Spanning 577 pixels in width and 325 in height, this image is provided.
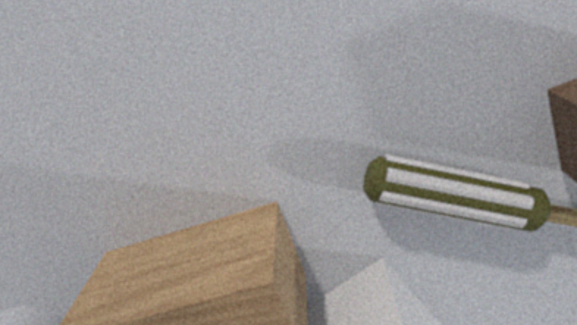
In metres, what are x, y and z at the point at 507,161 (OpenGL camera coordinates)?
(0.088, 0.000, -0.196)

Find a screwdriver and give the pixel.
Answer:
[482, 199]

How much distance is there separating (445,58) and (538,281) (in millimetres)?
114

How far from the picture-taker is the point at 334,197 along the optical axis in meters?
0.203

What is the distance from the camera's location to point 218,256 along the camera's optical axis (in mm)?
177

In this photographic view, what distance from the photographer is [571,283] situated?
0.218 metres

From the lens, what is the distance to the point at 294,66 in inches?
7.21

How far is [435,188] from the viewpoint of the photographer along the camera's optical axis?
18.1 centimetres

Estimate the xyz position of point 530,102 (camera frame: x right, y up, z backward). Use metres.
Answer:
(0.092, 0.023, -0.187)

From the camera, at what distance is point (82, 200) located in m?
0.204

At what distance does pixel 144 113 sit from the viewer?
0.190m

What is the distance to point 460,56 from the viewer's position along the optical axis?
7.13 inches
